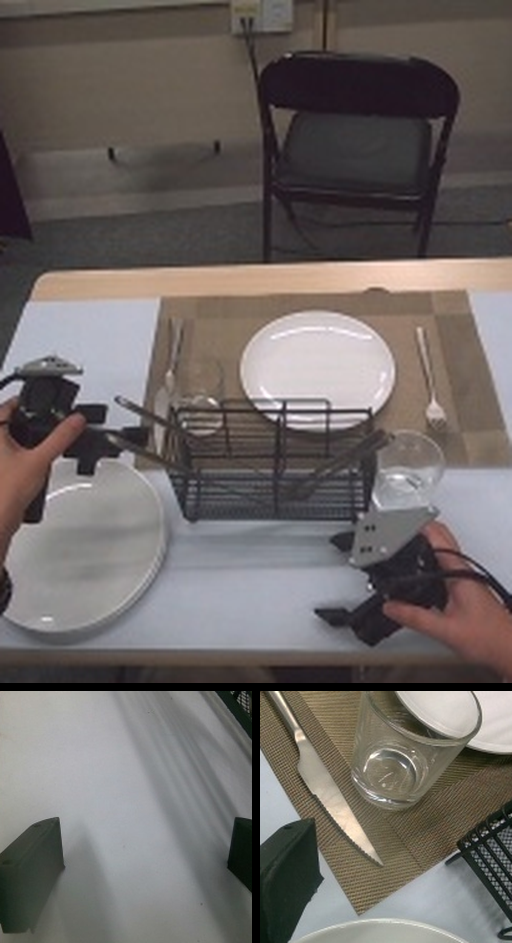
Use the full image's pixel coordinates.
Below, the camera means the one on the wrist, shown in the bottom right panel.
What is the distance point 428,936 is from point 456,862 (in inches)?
2.72

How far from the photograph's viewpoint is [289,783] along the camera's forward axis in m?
0.204

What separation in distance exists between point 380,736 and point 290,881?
0.101 meters

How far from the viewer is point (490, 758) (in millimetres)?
274

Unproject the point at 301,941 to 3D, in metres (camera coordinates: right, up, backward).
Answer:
(-0.043, -0.063, -0.138)

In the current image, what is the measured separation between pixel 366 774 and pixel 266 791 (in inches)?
2.95

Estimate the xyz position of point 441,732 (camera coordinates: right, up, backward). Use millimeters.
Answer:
(38, 58, -185)

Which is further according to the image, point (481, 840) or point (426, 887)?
point (426, 887)

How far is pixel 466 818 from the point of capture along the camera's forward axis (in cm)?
23.1

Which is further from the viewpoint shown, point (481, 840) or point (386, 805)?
point (386, 805)

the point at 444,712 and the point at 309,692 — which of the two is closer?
the point at 444,712

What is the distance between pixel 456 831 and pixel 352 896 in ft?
0.327

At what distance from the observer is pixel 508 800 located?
0.253m

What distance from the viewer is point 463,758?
26.5 cm

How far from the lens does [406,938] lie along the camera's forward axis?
0.155m

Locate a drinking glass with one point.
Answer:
(410, 742)

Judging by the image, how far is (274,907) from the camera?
0.223 ft

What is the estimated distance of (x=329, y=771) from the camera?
218mm

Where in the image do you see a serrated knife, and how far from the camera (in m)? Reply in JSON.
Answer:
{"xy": [326, 785], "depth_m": 0.208}
